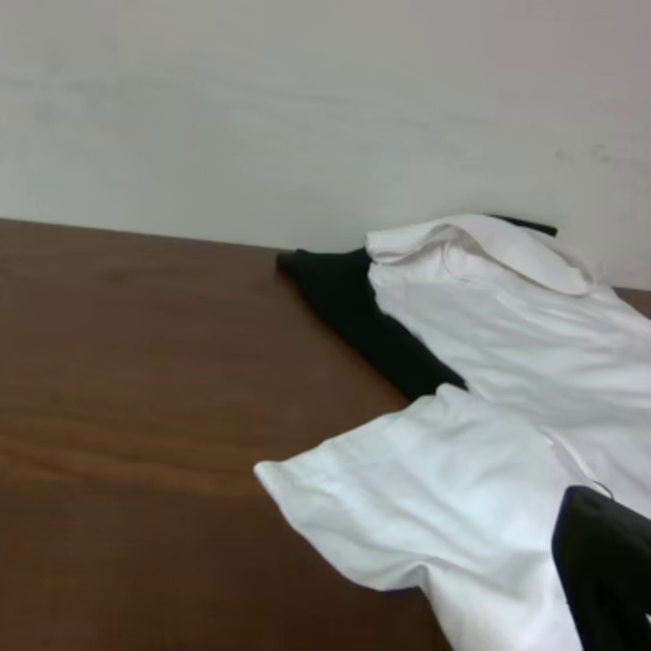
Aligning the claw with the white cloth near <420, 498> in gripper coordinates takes 3.5 in to the right and 6.2 in down.
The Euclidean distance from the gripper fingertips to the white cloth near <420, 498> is 10.3 in.
